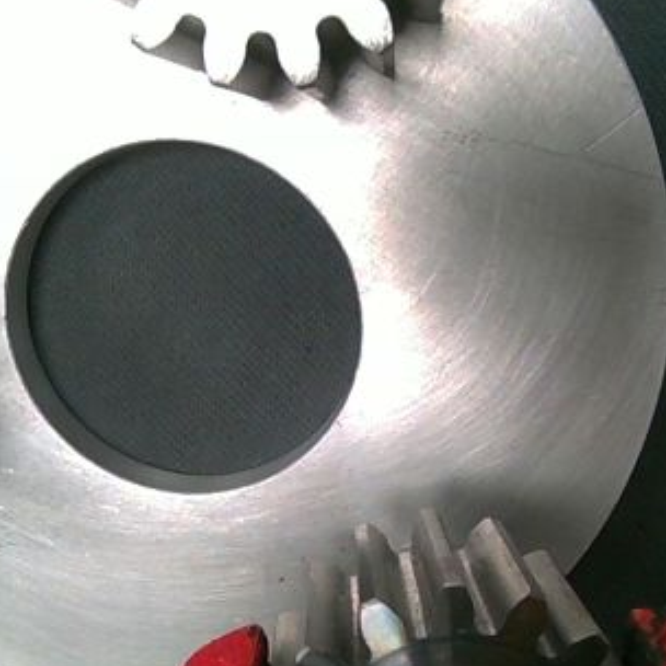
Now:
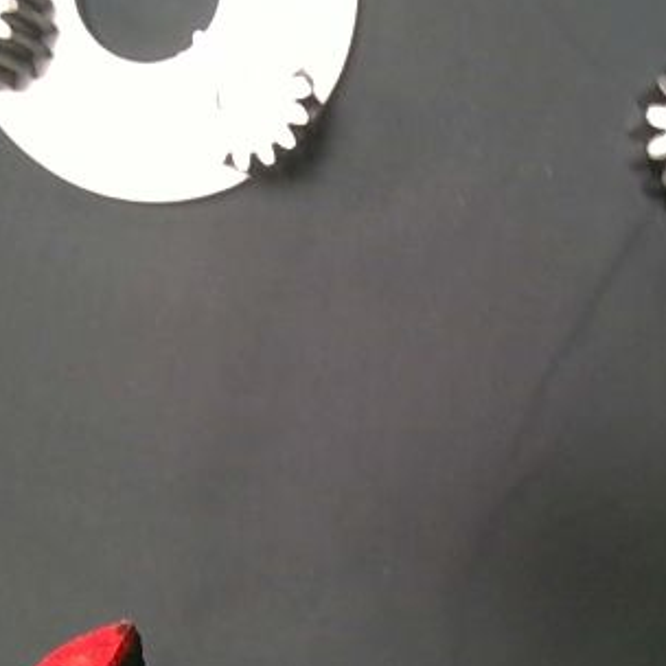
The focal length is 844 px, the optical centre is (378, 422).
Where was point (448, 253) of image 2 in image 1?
out of view
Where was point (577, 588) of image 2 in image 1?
out of view
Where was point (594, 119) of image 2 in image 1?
out of view
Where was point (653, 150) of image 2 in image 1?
out of view
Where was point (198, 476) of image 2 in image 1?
out of view
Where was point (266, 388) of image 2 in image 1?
out of view
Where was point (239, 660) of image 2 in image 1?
out of view
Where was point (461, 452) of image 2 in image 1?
out of view
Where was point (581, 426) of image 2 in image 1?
out of view
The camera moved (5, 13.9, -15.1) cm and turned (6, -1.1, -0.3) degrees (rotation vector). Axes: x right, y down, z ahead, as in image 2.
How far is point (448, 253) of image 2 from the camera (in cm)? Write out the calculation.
In image 1: out of view, so can't triangulate
Estimated depth ≈ 28.8 cm
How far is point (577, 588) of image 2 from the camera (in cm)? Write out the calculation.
In image 1: out of view, so can't triangulate
Estimated depth ≈ 30.1 cm
